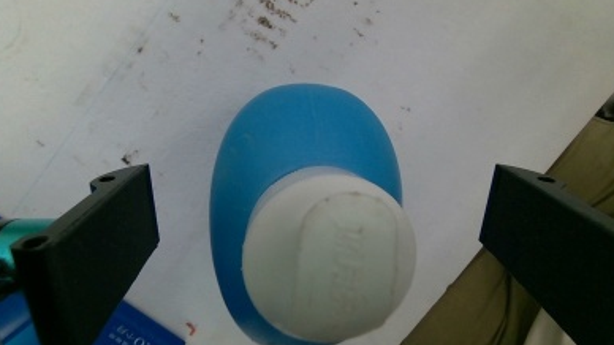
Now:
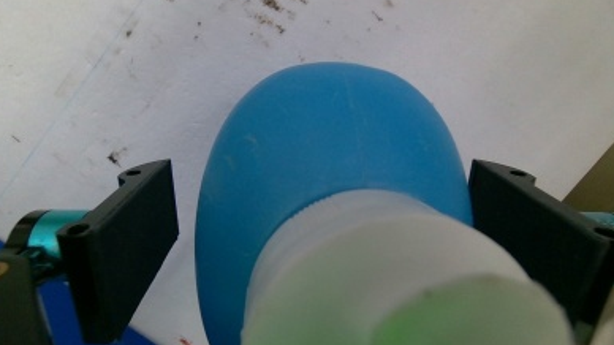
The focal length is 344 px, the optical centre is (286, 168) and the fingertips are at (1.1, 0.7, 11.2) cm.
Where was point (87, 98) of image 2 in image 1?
[104, 107]
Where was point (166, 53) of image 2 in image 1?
[173, 66]
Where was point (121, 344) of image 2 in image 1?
[133, 324]
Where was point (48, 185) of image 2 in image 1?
[68, 185]
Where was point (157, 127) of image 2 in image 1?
[165, 132]
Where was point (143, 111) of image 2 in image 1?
[152, 118]
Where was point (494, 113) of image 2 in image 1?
[464, 116]
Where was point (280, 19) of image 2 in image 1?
[273, 36]
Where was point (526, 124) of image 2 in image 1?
[494, 126]
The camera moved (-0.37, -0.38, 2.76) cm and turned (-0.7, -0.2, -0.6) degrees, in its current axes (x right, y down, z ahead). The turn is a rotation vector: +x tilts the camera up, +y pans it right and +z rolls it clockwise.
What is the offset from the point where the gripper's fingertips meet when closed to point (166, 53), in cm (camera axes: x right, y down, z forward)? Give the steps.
In image 1: (173, 66)
Lens distortion: small
Without the rotation = (173, 66) rotated by (0.7, 0.2, 0.6) degrees = (175, 60)
Parallax in x = 175 - 166 = 9 px, too small to triangulate
Depth ≈ 20.5 cm
Right of the camera = (x - centre x) * depth / focal length = (166 - 286) * 20.5 / 344 = -7.2 cm
Down from the camera = (y - centre y) * depth / focal length = (53 - 168) * 20.5 / 344 = -6.9 cm
From the fingertips = (right, down, depth) - fingertips = (-7.2, -6.9, 20.5) - (1.1, 0.7, 11.2) = (-8.3, -7.6, 9.3) cm
Would closing now pinch that exact spot? no
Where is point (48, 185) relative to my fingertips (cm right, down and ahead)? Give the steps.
In image 1: (68, 185)
Lens distortion: small
Without the rotation = (68, 185) rotated by (0.7, 0.2, 0.6) degrees = (70, 178)
Parallax in x = 70 - 48 = 22 px
Pixels from centre = 70 - 286 = -216 px
Depth = (focal length * move right - pixels from centre * move ahead) / parallax = (344 * (-0.37) - (-216) * 2.76) / 22 = (-127.28 - (-596.16)) / 22 = 468.88 / 22 = 21.3 cm
Right of the camera ≈ -14.9 cm
Down from the camera ≈ 1.1 cm
From the fingertips = (right, down, depth) - fingertips = (-14.9, 1.1, 21.3) - (1.1, 0.7, 11.2) = (-16.0, 0.4, 10.1) cm
Would closing now pinch that exact spot? no
